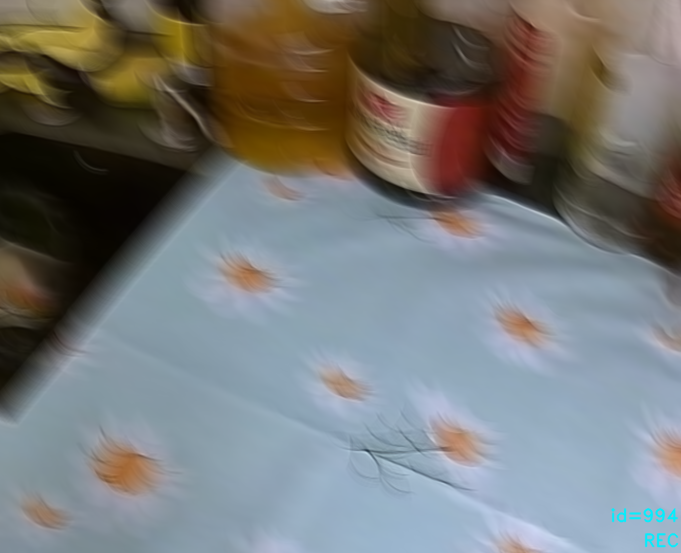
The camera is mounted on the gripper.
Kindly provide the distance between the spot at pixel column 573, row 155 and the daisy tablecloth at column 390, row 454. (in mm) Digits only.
259
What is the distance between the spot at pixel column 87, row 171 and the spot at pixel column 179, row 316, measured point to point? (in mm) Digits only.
228
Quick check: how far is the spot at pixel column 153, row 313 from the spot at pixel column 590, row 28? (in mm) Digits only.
341
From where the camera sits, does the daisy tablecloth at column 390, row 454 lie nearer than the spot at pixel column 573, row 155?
Yes
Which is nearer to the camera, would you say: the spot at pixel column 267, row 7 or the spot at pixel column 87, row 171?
spot at pixel column 267, row 7
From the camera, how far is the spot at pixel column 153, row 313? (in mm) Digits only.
398
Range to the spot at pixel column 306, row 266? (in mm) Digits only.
432
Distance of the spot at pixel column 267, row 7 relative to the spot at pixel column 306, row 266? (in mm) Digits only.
179
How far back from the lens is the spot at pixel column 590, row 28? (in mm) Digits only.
379
